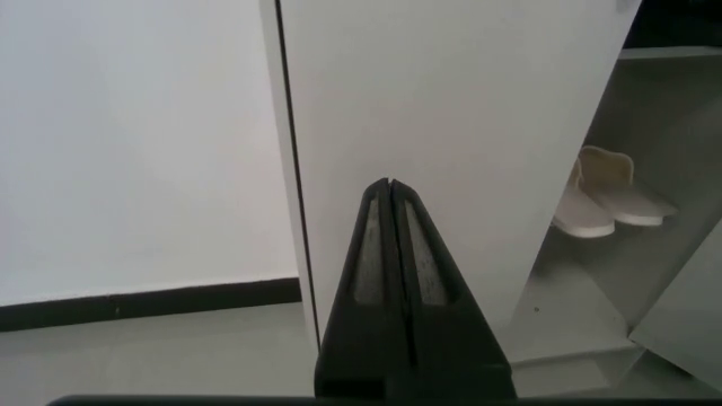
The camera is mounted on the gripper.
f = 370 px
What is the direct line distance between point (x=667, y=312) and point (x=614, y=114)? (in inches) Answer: The vector from point (x=667, y=312) to point (x=614, y=114) has a length of 11.5 inches.
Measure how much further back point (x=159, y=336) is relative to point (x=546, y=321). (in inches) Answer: The depth of point (x=159, y=336) exceeds that of point (x=546, y=321) by 4.7 inches.
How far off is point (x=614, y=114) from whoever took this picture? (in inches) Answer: Measured from the camera, point (x=614, y=114) is 22.0 inches away.
